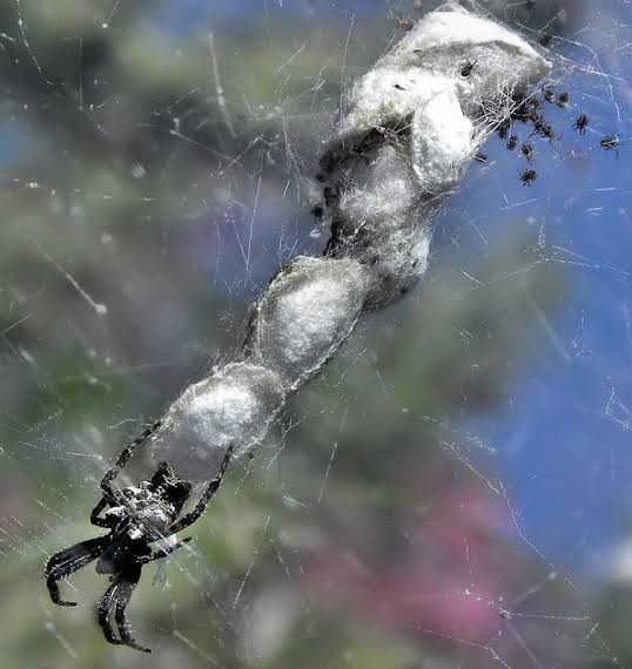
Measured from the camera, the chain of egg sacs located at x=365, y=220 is 9.8 centimeters away.
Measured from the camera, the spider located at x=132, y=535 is 10.4 centimeters away.
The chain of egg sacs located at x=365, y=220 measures 1.3 centimeters across.
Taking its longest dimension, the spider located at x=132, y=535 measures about 2.2 centimeters.
